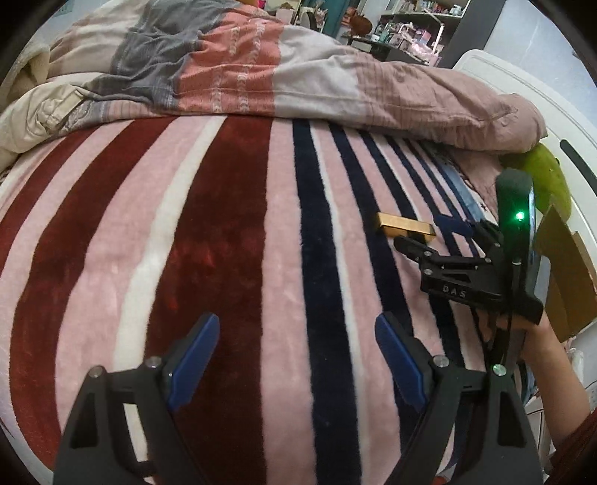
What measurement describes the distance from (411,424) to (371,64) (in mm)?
537

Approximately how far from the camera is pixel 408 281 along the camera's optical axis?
0.210 metres

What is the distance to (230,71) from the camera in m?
0.263

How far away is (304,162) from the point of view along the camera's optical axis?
27.2cm

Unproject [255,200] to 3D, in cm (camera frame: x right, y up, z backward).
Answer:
(-4.0, 4.9, -20.8)

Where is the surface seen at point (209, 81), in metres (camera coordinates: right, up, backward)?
(-0.137, 0.266, -0.262)

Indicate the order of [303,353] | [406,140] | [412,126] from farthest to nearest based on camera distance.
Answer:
1. [406,140]
2. [412,126]
3. [303,353]

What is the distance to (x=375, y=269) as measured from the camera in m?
0.205

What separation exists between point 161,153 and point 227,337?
217 mm

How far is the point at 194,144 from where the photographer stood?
23.7 cm

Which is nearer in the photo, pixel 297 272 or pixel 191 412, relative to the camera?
pixel 191 412

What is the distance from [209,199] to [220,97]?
8.51 inches

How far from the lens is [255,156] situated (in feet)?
0.827

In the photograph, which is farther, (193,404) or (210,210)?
(210,210)

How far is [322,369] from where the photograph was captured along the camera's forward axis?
0.139 m

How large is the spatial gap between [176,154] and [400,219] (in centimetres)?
26.4

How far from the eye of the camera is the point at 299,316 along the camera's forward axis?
0.157 meters

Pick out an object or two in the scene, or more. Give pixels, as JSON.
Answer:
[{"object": "cardboard box", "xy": [567, 275]}, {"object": "white board", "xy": [522, 86]}]
